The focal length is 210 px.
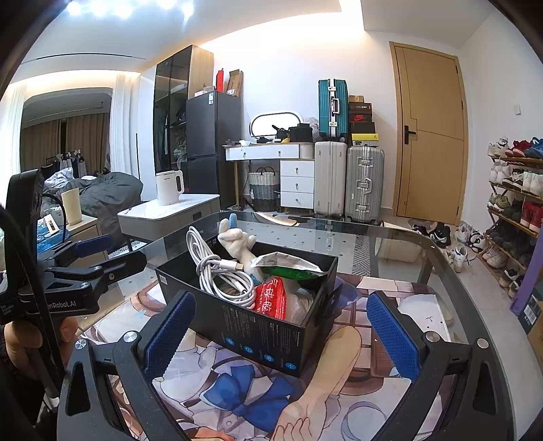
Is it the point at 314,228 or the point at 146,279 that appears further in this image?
the point at 314,228

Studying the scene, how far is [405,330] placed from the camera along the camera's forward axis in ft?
0.217

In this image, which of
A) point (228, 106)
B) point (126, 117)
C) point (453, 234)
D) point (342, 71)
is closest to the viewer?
point (453, 234)

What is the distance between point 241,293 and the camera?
189 millimetres

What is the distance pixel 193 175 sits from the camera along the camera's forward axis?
2.379 meters

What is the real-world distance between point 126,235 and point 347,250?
1.414 m

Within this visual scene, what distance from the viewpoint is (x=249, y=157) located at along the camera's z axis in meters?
2.073

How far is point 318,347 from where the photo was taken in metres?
0.198

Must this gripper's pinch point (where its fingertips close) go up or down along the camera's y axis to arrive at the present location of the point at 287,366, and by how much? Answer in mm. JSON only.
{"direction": "down", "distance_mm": 82}

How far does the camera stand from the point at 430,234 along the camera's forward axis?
1.479 metres

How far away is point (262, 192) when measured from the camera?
223.7cm

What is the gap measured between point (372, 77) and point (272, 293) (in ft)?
8.434

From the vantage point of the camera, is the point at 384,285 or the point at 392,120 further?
the point at 392,120

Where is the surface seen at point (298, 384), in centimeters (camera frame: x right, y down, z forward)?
(1.5, 13.8, 15.6)

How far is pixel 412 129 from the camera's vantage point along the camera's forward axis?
1.751 metres

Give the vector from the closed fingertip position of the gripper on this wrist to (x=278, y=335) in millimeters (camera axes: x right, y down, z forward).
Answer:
(-4, 41, 19)

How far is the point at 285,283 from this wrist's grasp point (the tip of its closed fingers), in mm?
68

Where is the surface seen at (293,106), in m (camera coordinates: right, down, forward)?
(0.137, -1.526, 2.122)

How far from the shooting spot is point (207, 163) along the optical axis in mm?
2239

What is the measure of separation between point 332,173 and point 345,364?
1.852 meters

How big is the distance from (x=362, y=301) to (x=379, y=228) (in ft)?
1.166

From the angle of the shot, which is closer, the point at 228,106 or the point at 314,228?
the point at 314,228

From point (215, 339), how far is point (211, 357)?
0.021 metres

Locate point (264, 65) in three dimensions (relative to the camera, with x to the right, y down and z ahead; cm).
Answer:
(-21.7, -216.5, 200.8)

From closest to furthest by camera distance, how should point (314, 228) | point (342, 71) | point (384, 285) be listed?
point (384, 285) → point (314, 228) → point (342, 71)

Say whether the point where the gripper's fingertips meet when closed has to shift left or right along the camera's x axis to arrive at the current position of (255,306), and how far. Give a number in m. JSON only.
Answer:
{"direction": "left", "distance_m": 0.024}

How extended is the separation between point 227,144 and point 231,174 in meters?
0.408
